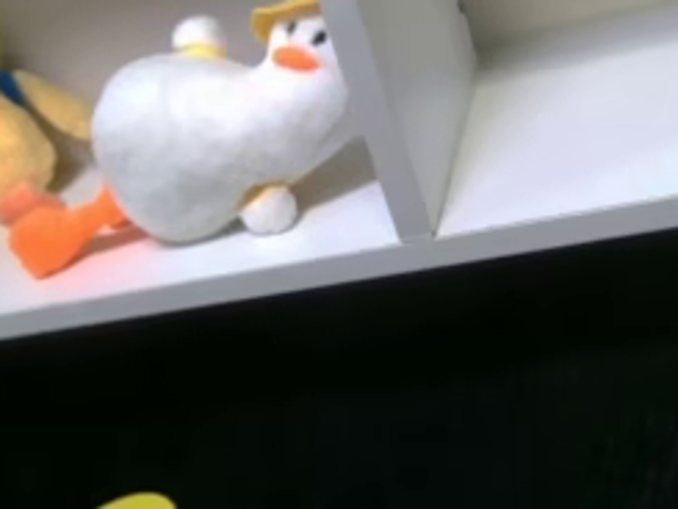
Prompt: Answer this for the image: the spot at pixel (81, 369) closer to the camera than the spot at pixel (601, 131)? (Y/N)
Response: N.

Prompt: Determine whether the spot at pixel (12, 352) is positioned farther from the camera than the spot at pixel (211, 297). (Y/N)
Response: Y.

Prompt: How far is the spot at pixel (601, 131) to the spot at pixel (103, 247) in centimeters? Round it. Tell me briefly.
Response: Looks like 21 centimetres.

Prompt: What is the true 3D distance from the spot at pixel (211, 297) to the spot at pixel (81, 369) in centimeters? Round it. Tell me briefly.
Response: Roughly 20 centimetres.

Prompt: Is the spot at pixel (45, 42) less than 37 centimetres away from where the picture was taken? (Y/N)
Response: N.

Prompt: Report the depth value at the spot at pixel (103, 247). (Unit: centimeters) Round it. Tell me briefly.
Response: 40 centimetres.

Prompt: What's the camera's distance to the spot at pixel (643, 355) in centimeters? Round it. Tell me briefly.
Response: Around 37 centimetres.

